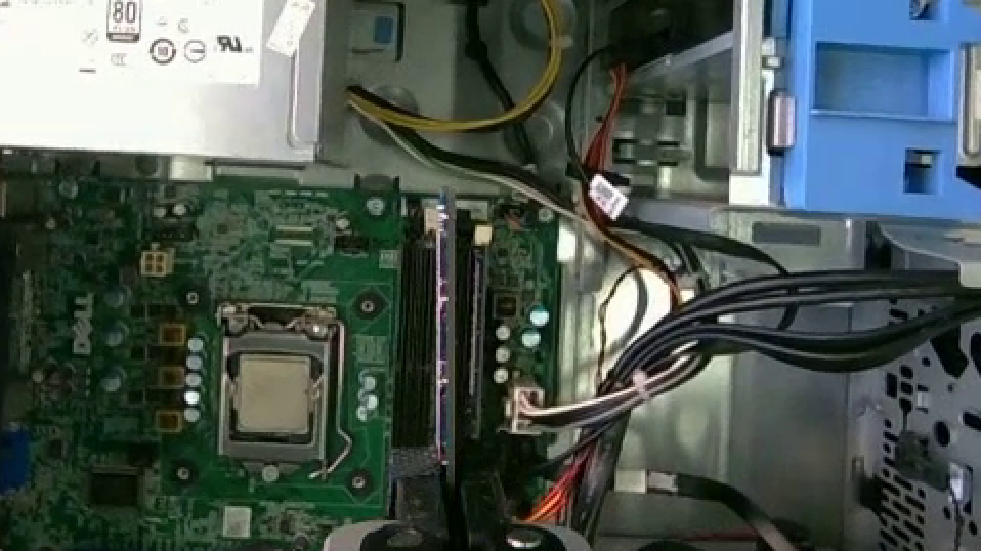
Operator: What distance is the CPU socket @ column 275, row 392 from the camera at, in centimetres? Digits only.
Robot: 34.0
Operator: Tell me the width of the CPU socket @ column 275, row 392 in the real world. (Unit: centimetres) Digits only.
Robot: 4.4
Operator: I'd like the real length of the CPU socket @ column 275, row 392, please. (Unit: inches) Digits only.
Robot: 2.6
